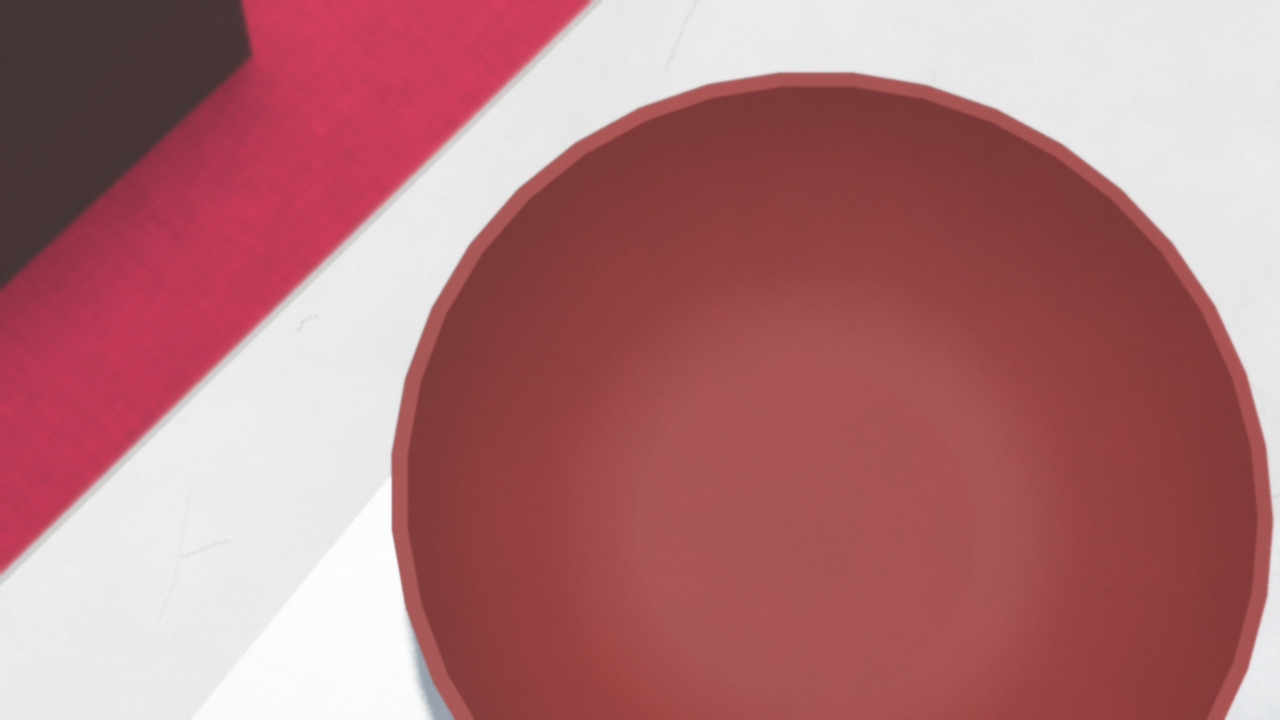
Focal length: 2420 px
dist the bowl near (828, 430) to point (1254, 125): 0.117 m.
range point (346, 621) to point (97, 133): 0.780 m.
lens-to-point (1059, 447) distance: 0.485 m.
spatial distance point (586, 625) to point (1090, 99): 0.158 m.
